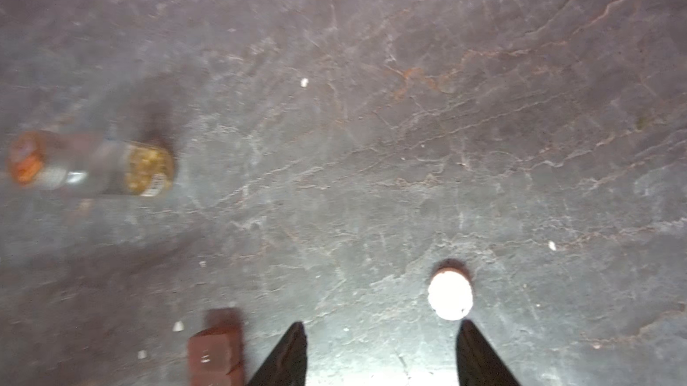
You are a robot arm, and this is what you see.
<question>With the gripper opened to 1.2 cm, will the white cap seen at <451, 292> fit between the fingers?</question>
<answer>No.</answer>
<question>please estimate depth for the white cap seen at <451, 292>
A rough figure will do. Answer in a sentence.</question>
<answer>The depth at the white cap seen at <451, 292> is 21 cm.</answer>
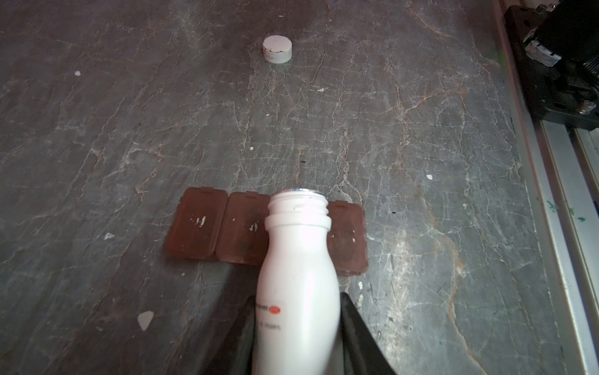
<question>please estimate depth for the white cap seen at <277, 44>
A rough figure will do. Answer in a sentence.</question>
<answer>The depth at the white cap seen at <277, 44> is 23 cm.</answer>
